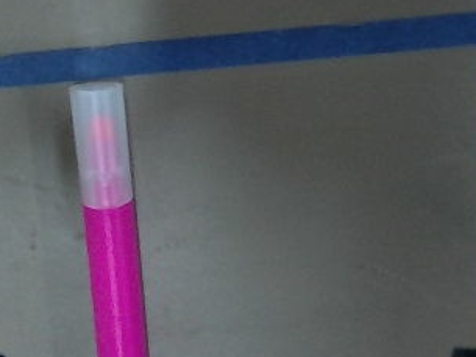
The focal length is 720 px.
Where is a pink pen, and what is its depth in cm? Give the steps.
Pixel: (117, 342)
Endpoints: (89, 285), (140, 279)
Size in the image = √((140 - 89)² + (285 - 279)²) = 51 px
True size ≈ 1.6 cm
Distance from the camera = focal length · true size / size in the image = 720 · 1.6 / 51 = 22.6 cm
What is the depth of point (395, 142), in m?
0.222
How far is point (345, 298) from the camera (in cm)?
23.2
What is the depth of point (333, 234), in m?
0.228
